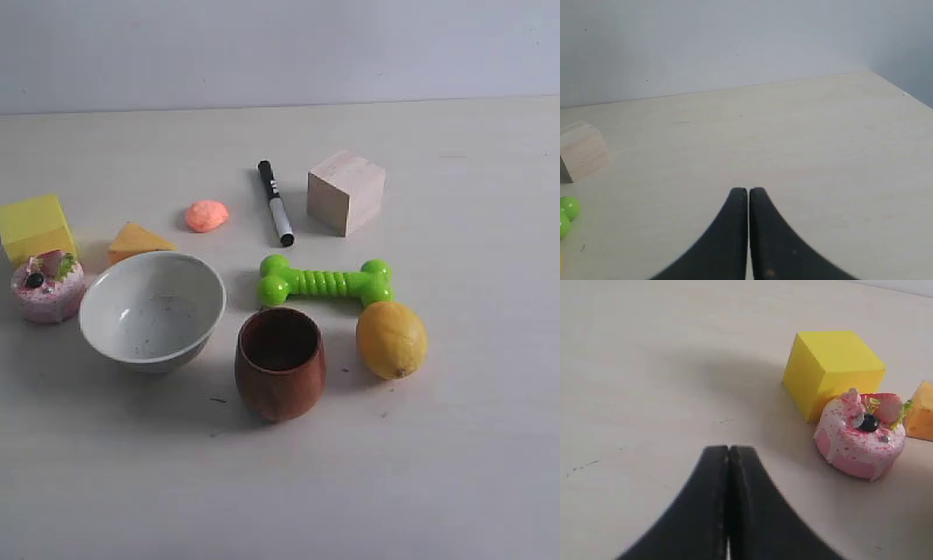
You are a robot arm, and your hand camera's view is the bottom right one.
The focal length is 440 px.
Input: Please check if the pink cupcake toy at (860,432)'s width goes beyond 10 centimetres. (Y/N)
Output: N.
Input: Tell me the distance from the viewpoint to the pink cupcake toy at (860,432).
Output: 33.0 centimetres.
